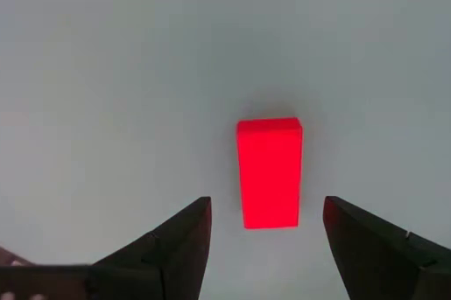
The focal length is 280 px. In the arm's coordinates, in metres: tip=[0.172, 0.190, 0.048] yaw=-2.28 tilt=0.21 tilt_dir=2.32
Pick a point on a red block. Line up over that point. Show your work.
Red block: pixel (269, 136)
Spot straight below the gripper: (264, 161)
Error right in the picture ~ 0.002 m
Error up in the picture ~ 0.013 m
Picture right, in the arm's axes = (cos(yaw), sin(yaw)) = (cos(-2.28), sin(-2.28)) = (-0.651, -0.759)
Picture up, in the arm's axes = (-sin(yaw), cos(yaw)) = (0.759, -0.651)
Move = error right * picture right + error up * picture up = 0.002 * (-0.651, -0.759) + 0.013 * (0.759, -0.651) = (0.009, -0.010) m
Target = tip + move = (0.172, 0.190) + (0.009, -0.010) = (0.181, 0.180) m
Length of the move = sqrt(0.009**2 + (-0.010)**2) = 0.013 m
Already lined up (within 0.02 m)? 0.013 < 0.02, so yes
